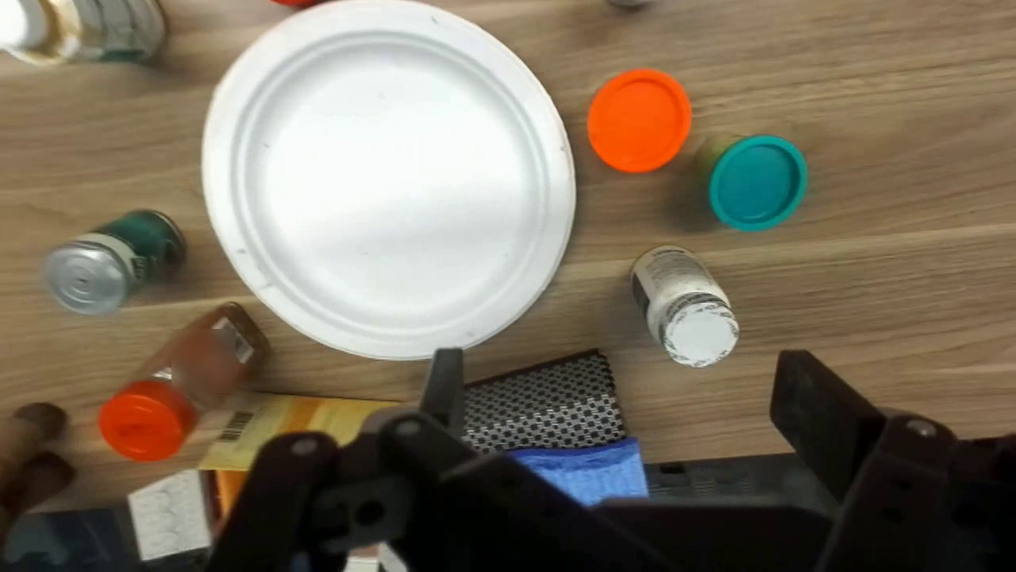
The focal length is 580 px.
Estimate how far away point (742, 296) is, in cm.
39.2
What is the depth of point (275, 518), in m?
0.090
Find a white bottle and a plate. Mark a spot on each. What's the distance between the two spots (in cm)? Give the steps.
White bottle: pixel (683, 299), depth ≈ 31.2 cm
Plate: pixel (390, 168), depth ≈ 35.7 cm
Gap across the image ≈ 18.4 cm
Depth gap = 35.7 - 31.2 = 4.5 cm
Distance = sqrt(gap across the image^2 + depth gap^2) = sqrt(18.4^2 + 4.5^2) = 18.9 cm
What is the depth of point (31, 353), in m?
0.413
